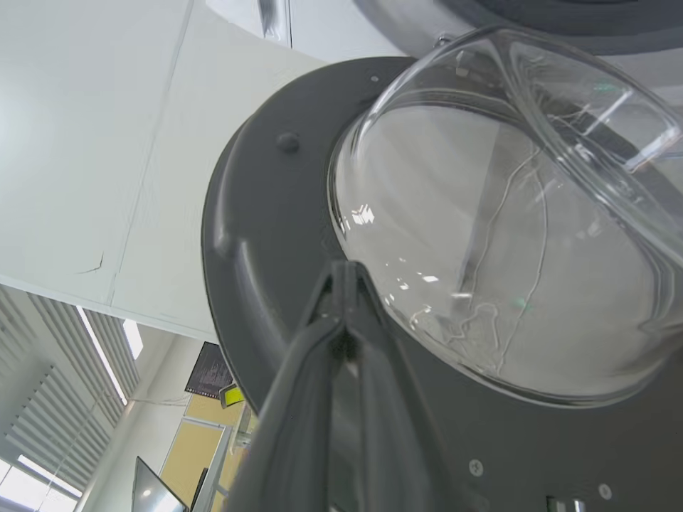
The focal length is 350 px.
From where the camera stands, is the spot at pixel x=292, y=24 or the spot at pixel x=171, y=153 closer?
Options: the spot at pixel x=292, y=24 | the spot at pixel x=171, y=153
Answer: the spot at pixel x=292, y=24
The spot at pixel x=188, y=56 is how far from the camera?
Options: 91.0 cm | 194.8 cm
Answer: 91.0 cm
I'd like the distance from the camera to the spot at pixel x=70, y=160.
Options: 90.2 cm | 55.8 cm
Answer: 90.2 cm
